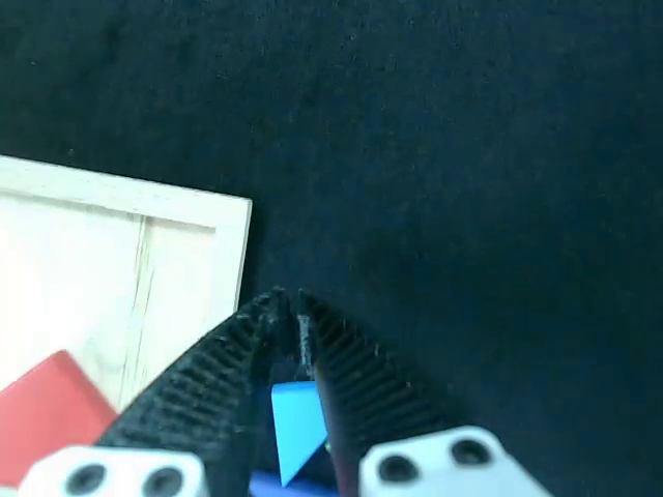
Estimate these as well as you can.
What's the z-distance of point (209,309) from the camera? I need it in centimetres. 16.1 centimetres
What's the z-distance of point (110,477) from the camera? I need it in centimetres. 7.2 centimetres
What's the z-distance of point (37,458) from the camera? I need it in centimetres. 16.2 centimetres
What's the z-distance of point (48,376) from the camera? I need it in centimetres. 16.0 centimetres
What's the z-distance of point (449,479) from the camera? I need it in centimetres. 7.3 centimetres
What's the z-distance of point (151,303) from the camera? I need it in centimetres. 16.2 centimetres
